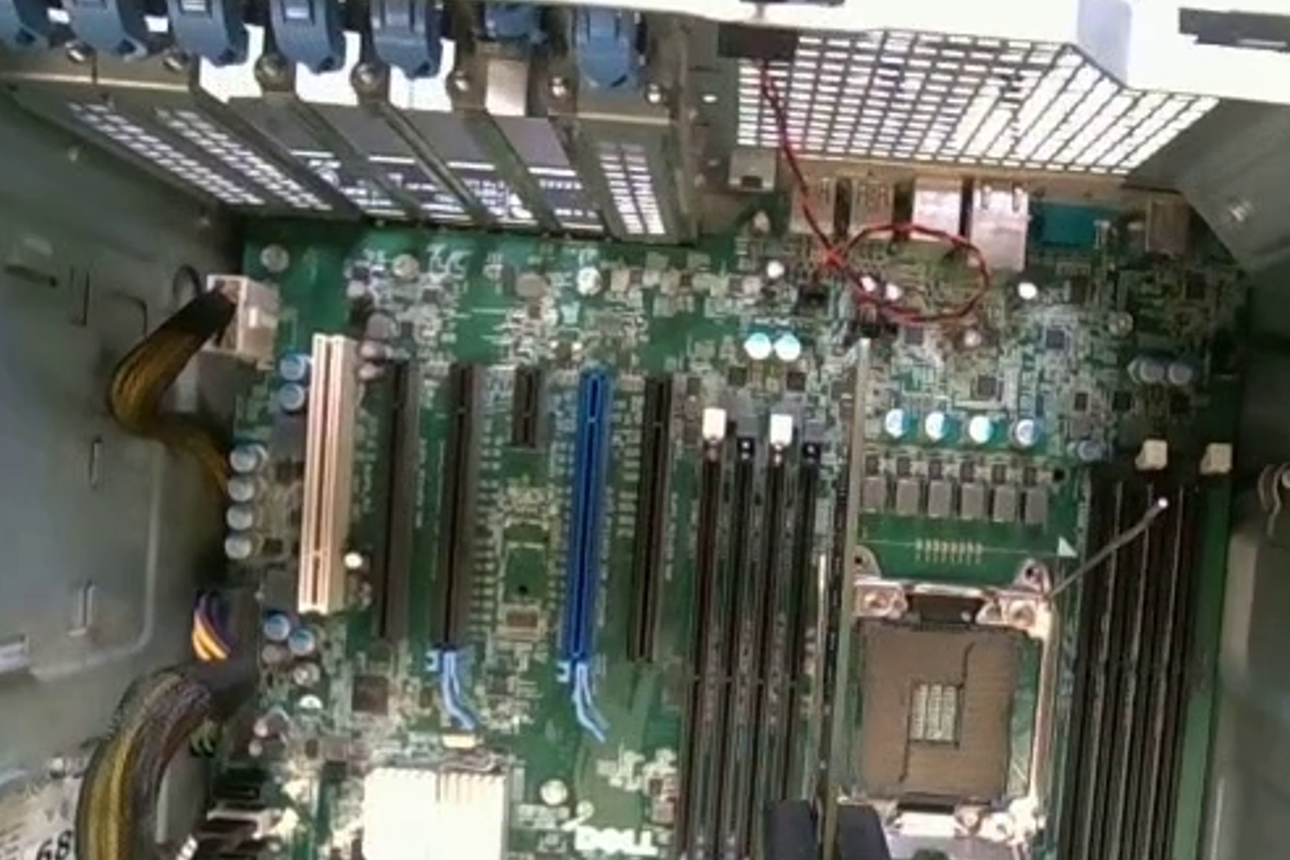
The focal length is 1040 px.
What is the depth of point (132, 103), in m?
0.226
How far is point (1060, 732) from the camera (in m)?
0.335
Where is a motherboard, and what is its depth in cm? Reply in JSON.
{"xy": [627, 546], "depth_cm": 32.9}
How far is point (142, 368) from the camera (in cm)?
25.8
